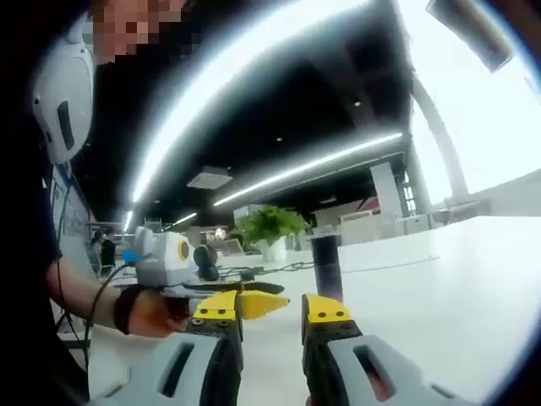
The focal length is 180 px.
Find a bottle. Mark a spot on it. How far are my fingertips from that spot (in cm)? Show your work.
Where the fingertips would meet: at (294, 281), depth ~ 12.8 cm
Bottle: at (327, 266), depth ~ 21.0 cm
Ahead = object depth - fingertip depth = 21.0 - 12.8 = 8.2 cm
Right of the fingertips ~ 4.8 cm
Down from the fingertips ~ 1.6 cm
Total distance = sqrt(ahead**2 + right**2 + down**2) = sqrt(8.2**2 + 4.8**2 + 1.6**2) = 9.6 cm
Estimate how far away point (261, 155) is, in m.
3.505
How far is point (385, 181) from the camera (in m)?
4.438
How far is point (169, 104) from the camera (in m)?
1.706
